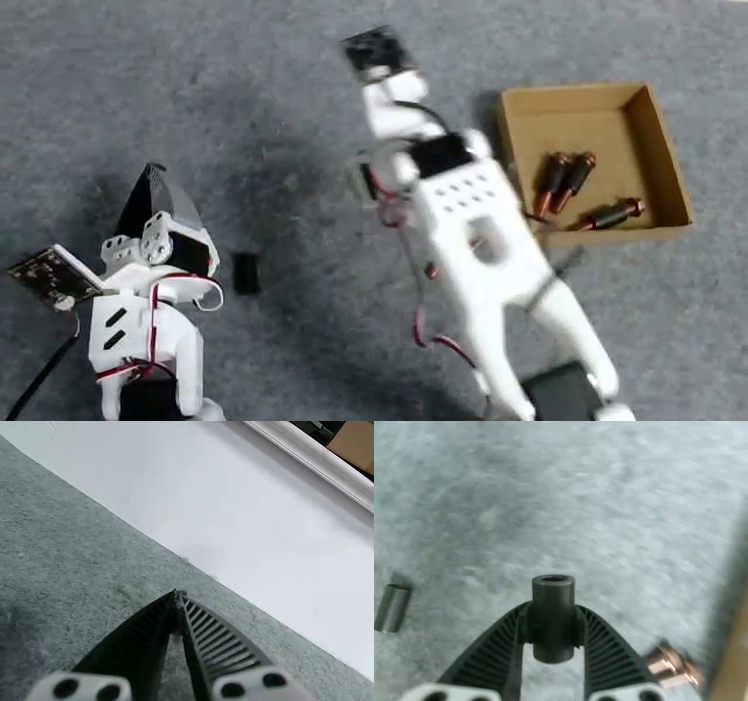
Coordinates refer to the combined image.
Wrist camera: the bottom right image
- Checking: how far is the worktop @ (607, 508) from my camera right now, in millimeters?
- 212 mm, roughly.
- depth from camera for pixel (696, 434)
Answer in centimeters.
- It's about 21.6 cm away.
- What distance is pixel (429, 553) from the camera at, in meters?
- About 0.212 m from the camera.
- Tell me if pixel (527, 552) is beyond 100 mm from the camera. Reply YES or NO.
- YES
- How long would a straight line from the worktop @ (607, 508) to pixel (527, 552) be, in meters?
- The distance is about 0.073 m.
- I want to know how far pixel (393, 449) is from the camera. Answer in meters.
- 0.216 m or so.
